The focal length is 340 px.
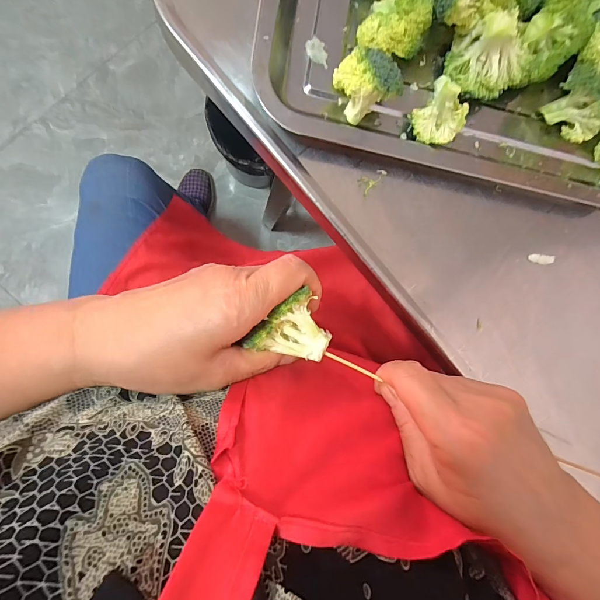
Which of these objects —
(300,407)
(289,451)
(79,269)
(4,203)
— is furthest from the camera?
(4,203)

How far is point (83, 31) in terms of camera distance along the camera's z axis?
0.838 metres

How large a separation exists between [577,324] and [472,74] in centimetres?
21.1

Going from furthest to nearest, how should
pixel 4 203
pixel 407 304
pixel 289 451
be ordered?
pixel 4 203
pixel 407 304
pixel 289 451

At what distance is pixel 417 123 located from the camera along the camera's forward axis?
0.229 metres

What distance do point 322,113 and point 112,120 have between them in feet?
2.896

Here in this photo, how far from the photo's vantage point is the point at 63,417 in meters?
0.162

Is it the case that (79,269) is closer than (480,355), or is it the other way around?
(480,355)

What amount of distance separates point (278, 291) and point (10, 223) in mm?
1017

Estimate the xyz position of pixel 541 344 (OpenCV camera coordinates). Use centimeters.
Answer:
(19.3, 3.6, 27.1)

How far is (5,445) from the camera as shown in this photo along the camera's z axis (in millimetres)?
142

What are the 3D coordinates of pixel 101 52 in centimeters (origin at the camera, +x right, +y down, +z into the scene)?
(-49.6, -62.0, 85.0)

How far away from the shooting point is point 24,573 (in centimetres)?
11.1

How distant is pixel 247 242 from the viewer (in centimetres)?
97.9

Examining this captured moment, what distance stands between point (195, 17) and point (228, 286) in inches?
7.27

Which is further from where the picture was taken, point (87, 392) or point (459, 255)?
point (459, 255)

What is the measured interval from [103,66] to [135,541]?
1087mm

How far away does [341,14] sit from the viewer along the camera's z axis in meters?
0.228

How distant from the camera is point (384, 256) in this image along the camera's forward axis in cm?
24.8

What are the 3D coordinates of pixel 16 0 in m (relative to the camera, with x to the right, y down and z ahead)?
(-0.689, -0.725, 0.823)

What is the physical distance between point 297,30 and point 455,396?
24.9 cm

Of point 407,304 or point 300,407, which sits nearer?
point 300,407

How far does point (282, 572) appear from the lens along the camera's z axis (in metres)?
0.131
